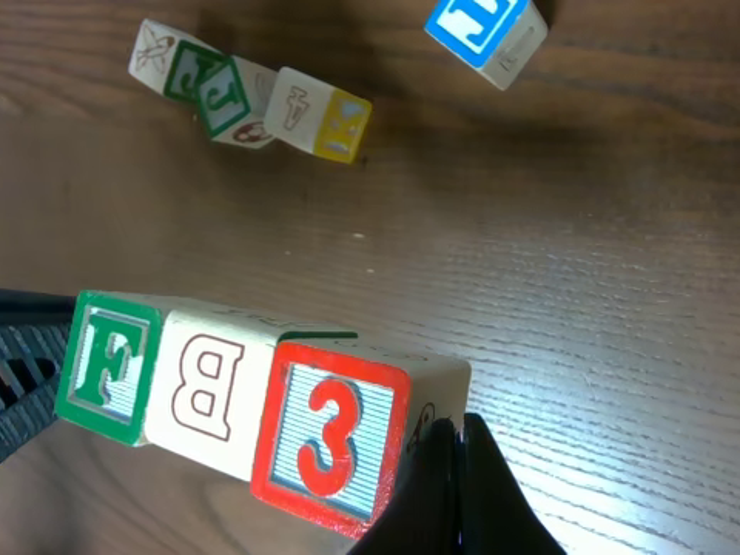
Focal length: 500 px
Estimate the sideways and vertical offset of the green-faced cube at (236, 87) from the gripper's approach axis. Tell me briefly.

You'd move 9.6 centimeters to the left and 5.5 centimeters up.

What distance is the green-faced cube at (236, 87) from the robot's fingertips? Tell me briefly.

Looks like 20.1 centimeters.

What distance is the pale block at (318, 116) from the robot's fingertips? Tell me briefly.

Looks like 16.0 centimeters.

